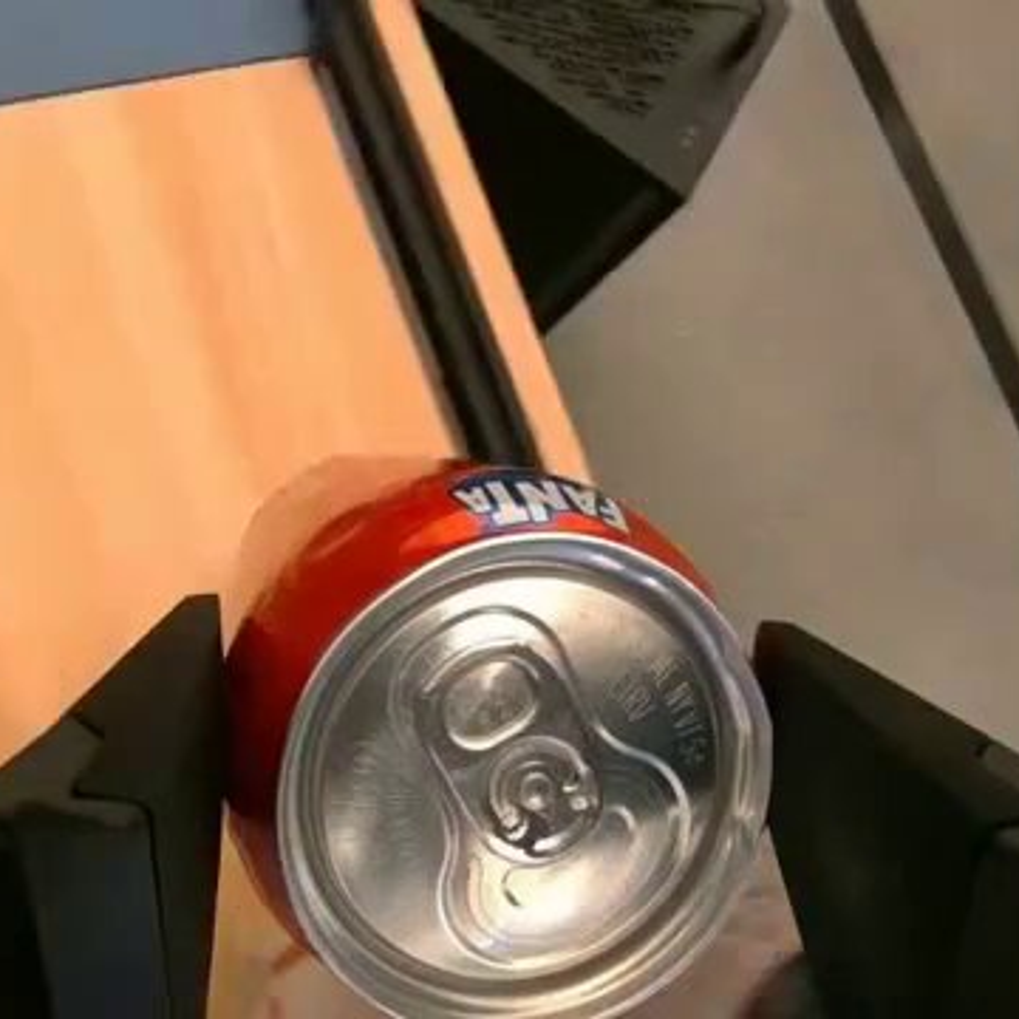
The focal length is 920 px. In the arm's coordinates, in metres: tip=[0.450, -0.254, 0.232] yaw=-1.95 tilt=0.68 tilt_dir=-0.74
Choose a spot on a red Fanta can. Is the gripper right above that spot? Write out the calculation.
Red Fanta can: pixel (491, 751)
Where the gripper would land: (519, 670)
Gap right in the image ≈ -0.008 m
Gap up in the image ≈ -0.009 m
Image right, in the arm's axes = (cos(yaw), sin(yaw)) = (cos(-1.95), sin(-1.95)) = (-0.370, -0.929)
Image up, in the arm's axes = (-sin(yaw), cos(yaw)) = (0.929, -0.370)
Move = gap right · image right + gap up · image up = -0.008 · (-0.370, -0.929) + (-0.009) · (0.929, -0.370) = (-0.005, 0.011) m
Target = tip + move = (0.450, -0.254) + (-0.005, 0.011) = (0.445, -0.243) m
Length of the move = √((-0.005)² + 0.011²) = 0.012 m
Lined up (within 0.02 m)? 0.012 < 0.02, so yes
